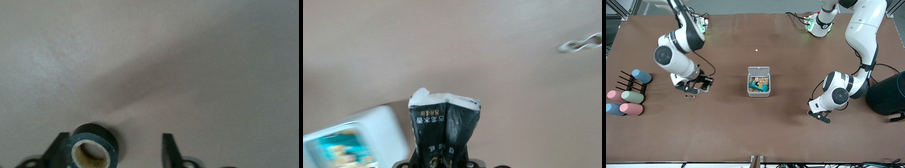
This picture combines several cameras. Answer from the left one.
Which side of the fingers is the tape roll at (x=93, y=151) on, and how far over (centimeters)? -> 2.8 centimeters to the left, approximately.
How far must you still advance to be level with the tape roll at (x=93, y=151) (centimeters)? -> Approximately 5.9 centimeters.
